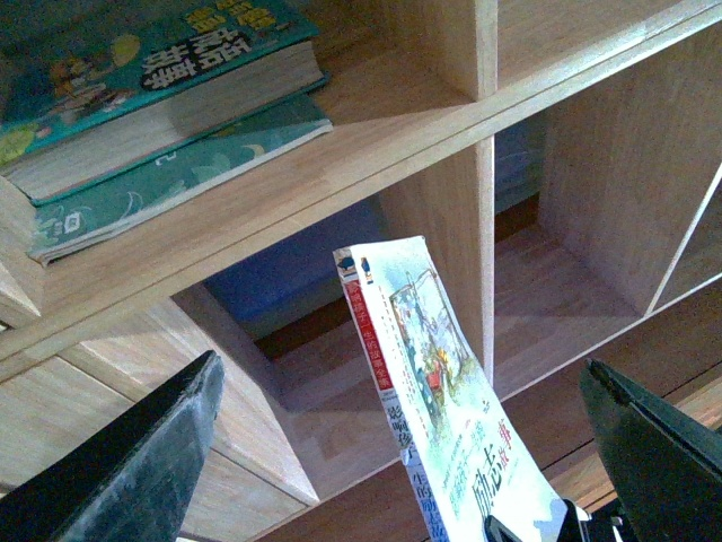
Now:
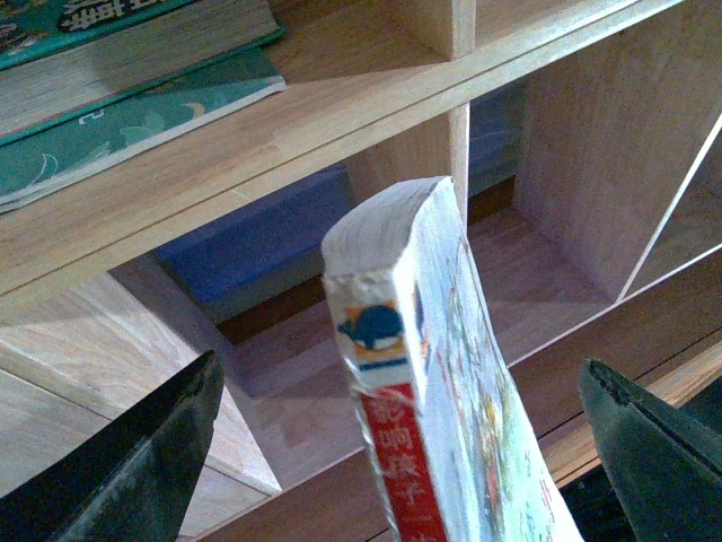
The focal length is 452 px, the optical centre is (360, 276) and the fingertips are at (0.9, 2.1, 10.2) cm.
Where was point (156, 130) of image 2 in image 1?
[223, 169]
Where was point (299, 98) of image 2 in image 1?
[345, 138]
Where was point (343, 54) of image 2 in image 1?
[381, 97]
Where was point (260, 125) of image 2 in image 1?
[312, 162]
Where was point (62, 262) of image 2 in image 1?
[148, 283]
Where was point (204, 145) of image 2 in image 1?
[265, 180]
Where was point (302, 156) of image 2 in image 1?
[348, 187]
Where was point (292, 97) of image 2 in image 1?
[339, 137]
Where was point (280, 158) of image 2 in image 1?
[330, 190]
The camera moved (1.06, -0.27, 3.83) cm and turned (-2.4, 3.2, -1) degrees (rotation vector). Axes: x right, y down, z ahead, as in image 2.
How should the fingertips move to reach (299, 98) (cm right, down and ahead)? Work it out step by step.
Same point in image 1: (345, 138)
Lens distortion: small
Without the rotation = (345, 138) rotated by (2.4, -3.2, 1) degrees = (322, 116)
Disparity in x = 322 − 299 = 23 px
Pixels from centre = 322 − 360 = -38 px
Depth = (focal length × move right − pixels from centre × move ahead) / disparity = (452 × 1.06 − (-38) × 3.83) / 23 = (479.12 − (-145.54)) / 23 = 624.66 / 23 = 27.2 cm
Right of the camera = (x − centre x) × depth / focal length = (299 − 360) × 27.2 / 452 = -3.7 cm
Down from the camera = (y − centre y) × depth / focal length = (98 − 276) × 27.2 / 452 = -10.7 cm
Offset = (right, down, depth) − fingertips = (-3.7, -10.7, 27.2) − (0.9, 2.1, 10.2) = (-4.6, -12.8, 17.0) cm
If I closed now, would that point be between the fingertips? no
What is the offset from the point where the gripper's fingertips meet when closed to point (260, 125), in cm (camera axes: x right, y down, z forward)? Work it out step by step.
Same point in image 1: (312, 162)
Lens distortion: small
Without the rotation = (312, 162) rotated by (2.4, -3.2, 1) degrees = (288, 140)
Disparity in x = 288 − 260 = 28 px
Pixels from centre = 288 − 360 = -72 px
Depth = (focal length × move right − pixels from centre × move ahead) / disparity = (452 × 1.06 − (-72) × 3.83) / 28 = (479.12 − (-275.76)) / 28 = 754.88 / 28 = 27.0 cm
Right of the camera = (x − centre x) × depth / focal length = (260 − 360) × 27.0 / 452 = -6.0 cm
Down from the camera = (y − centre y) × depth / focal length = (125 − 276) × 27.0 / 452 = -9.0 cm
Offset = (right, down, depth) − fingertips = (-6.0, -9.0, 27.0) − (0.9, 2.1, 10.2) = (-6.9, -11.1, 16.8) cm
If I closed now, would that point be between the fingertips? no
